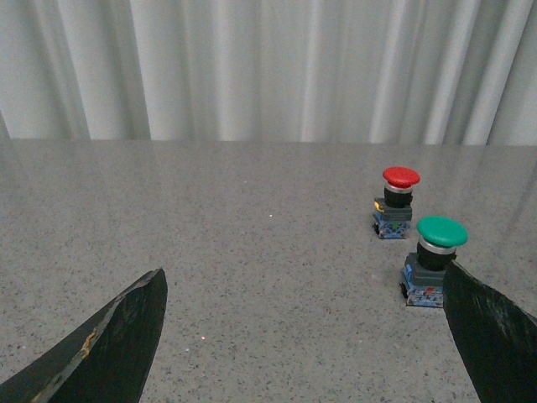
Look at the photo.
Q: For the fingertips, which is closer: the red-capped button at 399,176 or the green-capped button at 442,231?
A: The green-capped button.
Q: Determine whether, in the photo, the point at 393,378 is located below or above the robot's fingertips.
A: Below.
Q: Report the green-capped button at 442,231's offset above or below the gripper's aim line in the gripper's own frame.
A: Down 7.9 cm.
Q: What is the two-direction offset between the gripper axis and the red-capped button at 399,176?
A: Right 12.9 cm, down 7.8 cm.
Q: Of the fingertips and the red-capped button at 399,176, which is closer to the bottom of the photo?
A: The fingertips.
